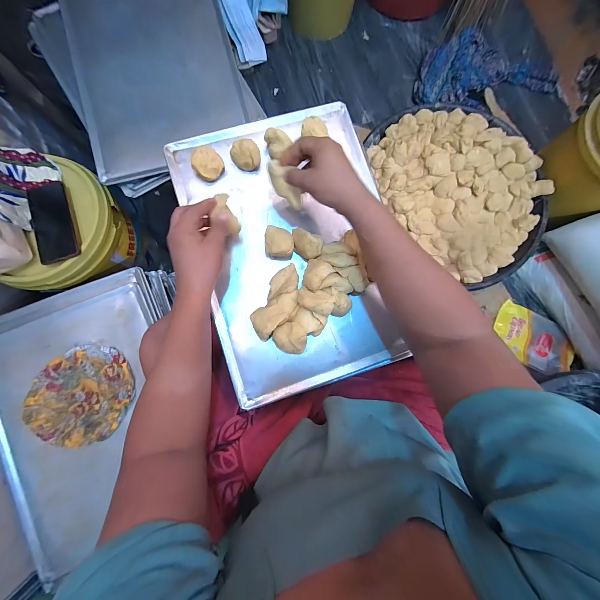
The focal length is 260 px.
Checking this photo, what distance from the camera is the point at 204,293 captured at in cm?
33.4

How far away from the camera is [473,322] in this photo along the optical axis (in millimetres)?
284

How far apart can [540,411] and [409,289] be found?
160 millimetres

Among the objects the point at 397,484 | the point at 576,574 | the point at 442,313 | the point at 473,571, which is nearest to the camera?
the point at 576,574

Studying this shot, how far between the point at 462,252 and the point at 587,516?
0.644 meters

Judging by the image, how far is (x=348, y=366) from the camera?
15.93 inches

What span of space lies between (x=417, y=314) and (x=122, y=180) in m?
0.605

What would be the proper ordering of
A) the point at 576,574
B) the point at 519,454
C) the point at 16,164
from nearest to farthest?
the point at 576,574, the point at 519,454, the point at 16,164

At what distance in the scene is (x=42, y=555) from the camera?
466 mm

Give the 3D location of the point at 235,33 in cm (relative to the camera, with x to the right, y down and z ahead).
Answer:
(-21.0, -86.1, 82.8)

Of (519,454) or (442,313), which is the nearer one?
(519,454)

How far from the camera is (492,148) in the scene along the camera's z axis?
719mm

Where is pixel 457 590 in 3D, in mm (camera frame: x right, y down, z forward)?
(101, 185, 164)

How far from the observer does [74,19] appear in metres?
0.533

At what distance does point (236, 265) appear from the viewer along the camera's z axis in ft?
1.376

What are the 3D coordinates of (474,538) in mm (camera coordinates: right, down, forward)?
(127, 173, 186)

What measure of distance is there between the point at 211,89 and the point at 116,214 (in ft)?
1.140

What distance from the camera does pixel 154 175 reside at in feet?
1.755

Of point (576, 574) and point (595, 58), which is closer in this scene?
point (576, 574)

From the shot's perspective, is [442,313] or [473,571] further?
[442,313]

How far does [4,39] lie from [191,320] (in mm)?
866

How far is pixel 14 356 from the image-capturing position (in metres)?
0.500

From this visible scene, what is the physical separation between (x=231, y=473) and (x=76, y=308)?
0.465 m
